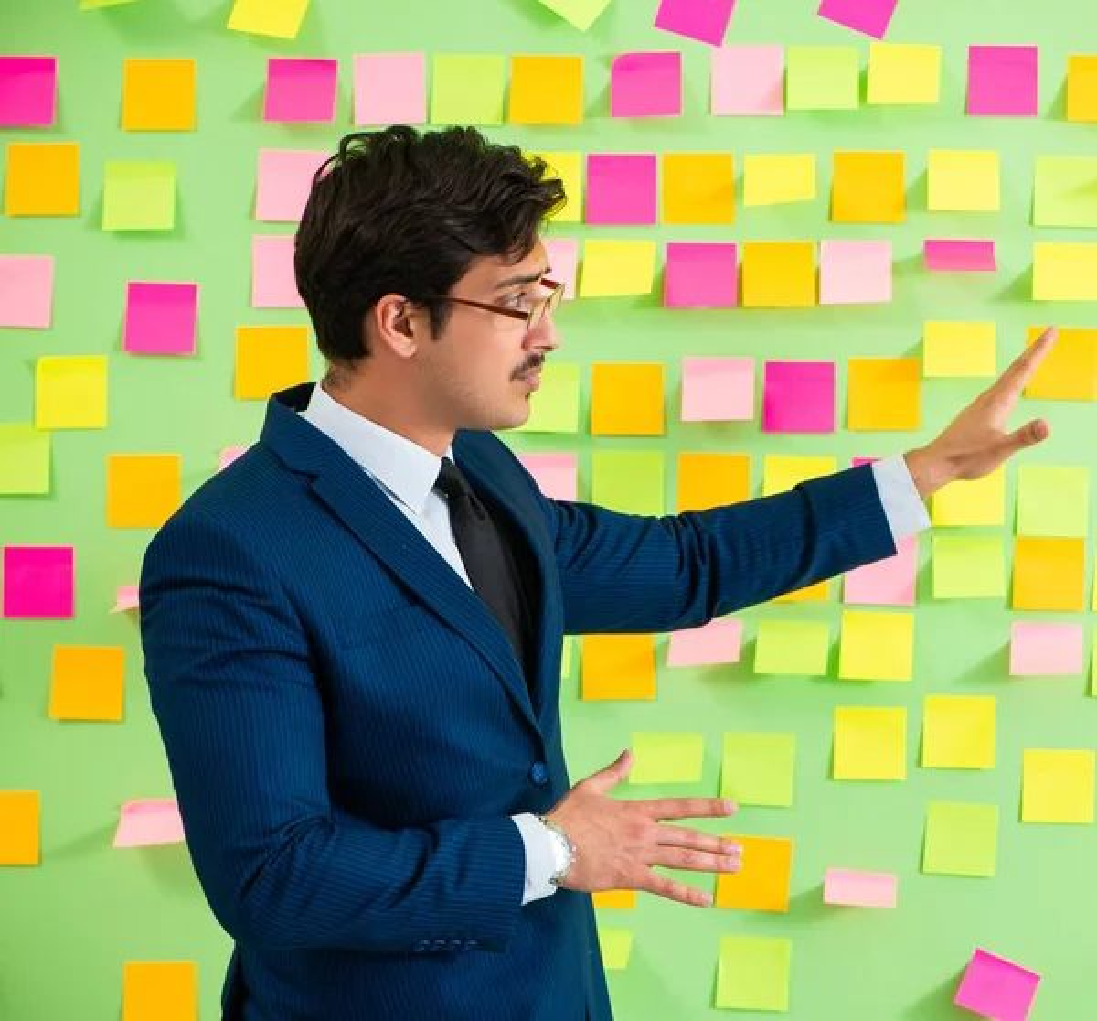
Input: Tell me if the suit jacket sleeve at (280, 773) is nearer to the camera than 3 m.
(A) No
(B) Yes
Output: (B)
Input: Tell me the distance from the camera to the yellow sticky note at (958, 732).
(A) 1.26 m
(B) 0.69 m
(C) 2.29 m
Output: (C)
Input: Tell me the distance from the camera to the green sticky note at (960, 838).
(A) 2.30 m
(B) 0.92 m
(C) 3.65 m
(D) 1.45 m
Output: (A)
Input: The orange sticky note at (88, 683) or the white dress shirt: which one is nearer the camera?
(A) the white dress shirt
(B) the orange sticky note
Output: (A)
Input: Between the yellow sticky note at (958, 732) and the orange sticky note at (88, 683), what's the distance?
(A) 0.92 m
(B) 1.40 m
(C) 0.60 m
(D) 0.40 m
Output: (A)
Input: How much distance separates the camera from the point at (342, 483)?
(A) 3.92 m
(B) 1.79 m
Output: (B)
